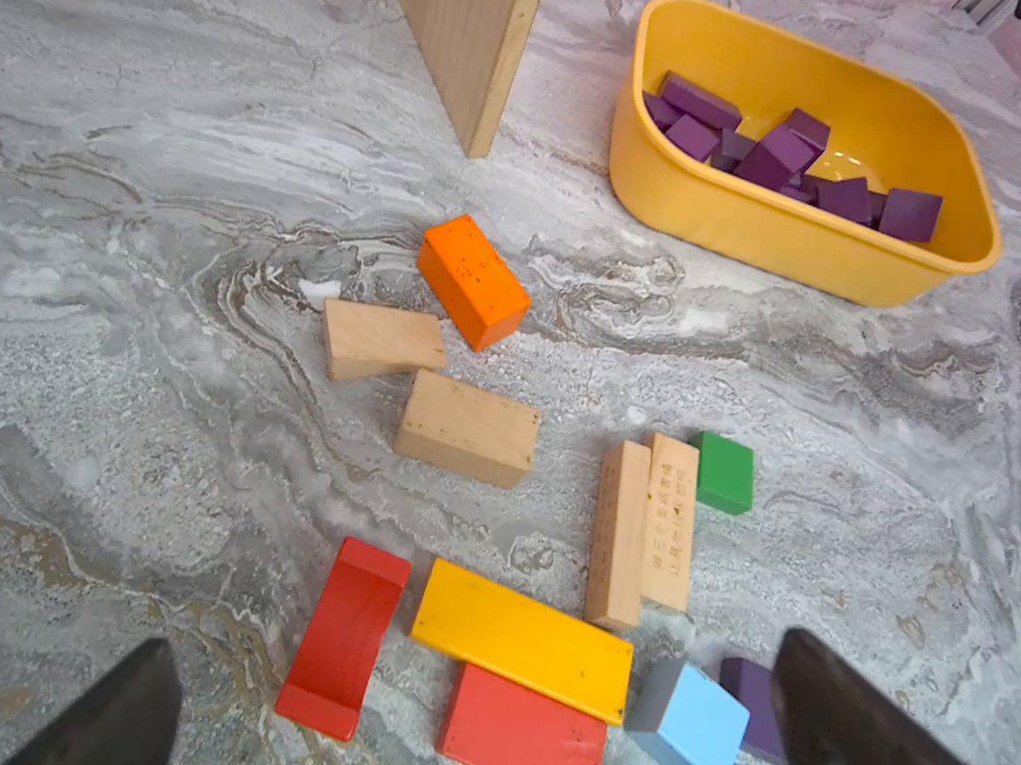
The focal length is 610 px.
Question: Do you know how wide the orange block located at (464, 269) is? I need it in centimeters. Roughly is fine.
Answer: 4cm

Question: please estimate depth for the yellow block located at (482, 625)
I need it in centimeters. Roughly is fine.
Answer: 24cm

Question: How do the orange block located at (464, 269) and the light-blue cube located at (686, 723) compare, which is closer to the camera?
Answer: the light-blue cube

